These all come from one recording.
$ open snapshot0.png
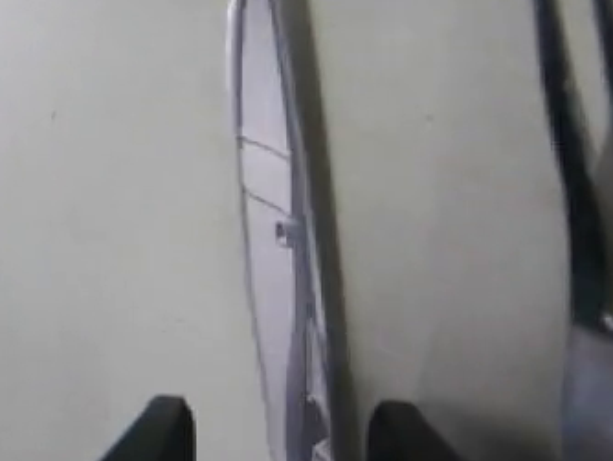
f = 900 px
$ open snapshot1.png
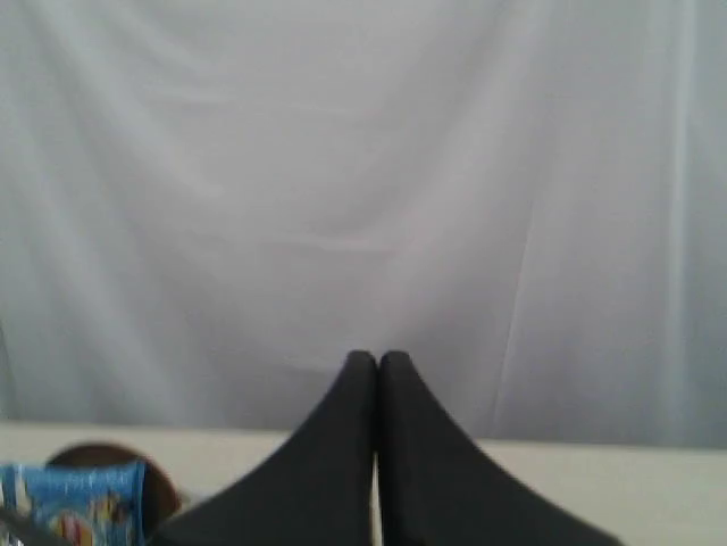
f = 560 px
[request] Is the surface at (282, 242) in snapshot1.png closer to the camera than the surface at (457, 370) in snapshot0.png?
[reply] Nope
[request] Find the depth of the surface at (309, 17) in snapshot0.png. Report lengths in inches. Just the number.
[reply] 5.2
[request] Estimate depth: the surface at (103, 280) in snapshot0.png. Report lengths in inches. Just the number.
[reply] 7.0
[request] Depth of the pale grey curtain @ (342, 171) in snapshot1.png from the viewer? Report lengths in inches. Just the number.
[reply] 29.8
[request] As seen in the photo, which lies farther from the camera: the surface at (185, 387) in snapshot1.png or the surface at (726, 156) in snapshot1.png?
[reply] surface at (185, 387) in snapshot1.png
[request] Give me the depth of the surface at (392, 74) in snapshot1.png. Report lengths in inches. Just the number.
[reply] 27.9
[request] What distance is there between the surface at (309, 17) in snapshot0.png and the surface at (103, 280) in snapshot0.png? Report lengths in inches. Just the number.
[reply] 2.9
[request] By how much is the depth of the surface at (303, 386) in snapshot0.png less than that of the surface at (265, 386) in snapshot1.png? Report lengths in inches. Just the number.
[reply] 29.5
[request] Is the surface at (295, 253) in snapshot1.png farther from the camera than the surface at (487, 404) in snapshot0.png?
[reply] Yep
